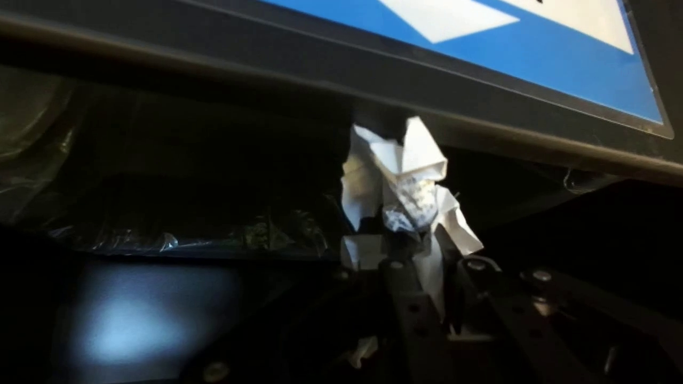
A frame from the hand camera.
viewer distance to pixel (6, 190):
9 inches
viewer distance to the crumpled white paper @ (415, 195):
5 inches
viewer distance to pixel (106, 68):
4 inches
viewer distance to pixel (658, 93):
8 inches
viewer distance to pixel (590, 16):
8 inches
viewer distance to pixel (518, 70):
6 inches
